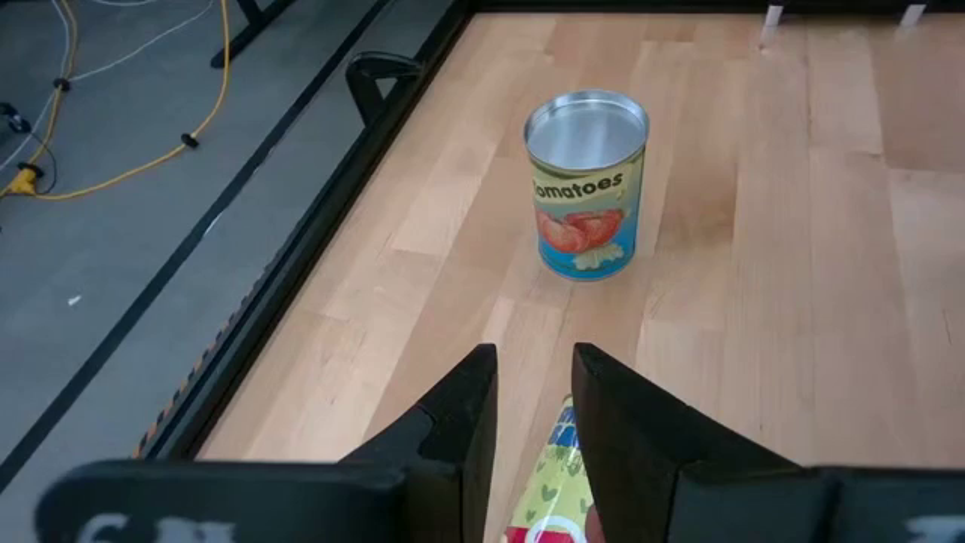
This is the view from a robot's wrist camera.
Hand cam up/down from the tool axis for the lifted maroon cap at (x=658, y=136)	not in the image
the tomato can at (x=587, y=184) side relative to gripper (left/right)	right
